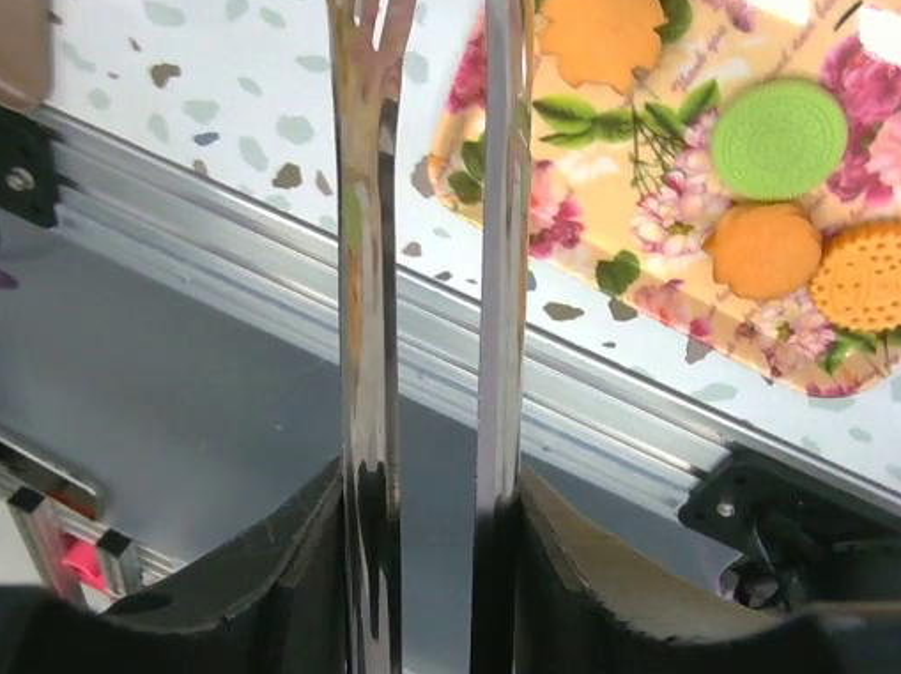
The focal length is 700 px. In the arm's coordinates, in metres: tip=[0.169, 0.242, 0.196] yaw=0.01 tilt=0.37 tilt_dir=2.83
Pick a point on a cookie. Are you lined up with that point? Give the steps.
Cookie: at (884, 275)
Going straight down, the gripper lands at: (428, 471)
Gap right in the image ≈ 0.119 m
Gap up in the image ≈ -0.033 m (measured in the arm's xy plane; from this camera angle, the point appears above the landing spot)
Image right, in the arm's axes = (cos(yaw), sin(yaw)) = (cos(0.01), sin(0.01)) = (1.000, 0.010)
Image up, in the arm's axes = (-sin(yaw), cos(yaw)) = (-0.010, 1.000)
Move = gap right * image right + gap up * image up = 0.119 * (1.000, 0.010) + (-0.033) * (-0.010, 1.000) = (0.119, -0.032) m
Target = tip + move = (0.169, 0.242) + (0.119, -0.032) = (0.288, 0.210) m
Distance to move = sqrt(0.119^2 + (-0.032)^2) = 0.123 m
Lined up (within 0.02 m)? 0.123 >= 0.02, so no
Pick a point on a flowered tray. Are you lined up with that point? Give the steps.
Flowered tray: at (887, 30)
Going straight down, the gripper lands at: (428, 471)
Gap right in the image ≈ 0.087 m
Gap up in the image ≈ 0.048 m
Image right, in the arm's axes = (cos(yaw), sin(yaw)) = (cos(0.01), sin(0.01)) = (1.000, 0.010)
Image up, in the arm's axes = (-sin(yaw), cos(yaw)) = (-0.010, 1.000)
Move = gap right * image right + gap up * image up = 0.087 * (1.000, 0.010) + 0.048 * (-0.010, 1.000) = (0.087, 0.049) m
Target = tip + move = (0.169, 0.242) + (0.087, 0.049) = (0.256, 0.291) m
Distance to move = sqrt(0.087^2 + 0.049^2) = 0.100 m
Lined up (within 0.02 m)? 0.100 >= 0.02, so no
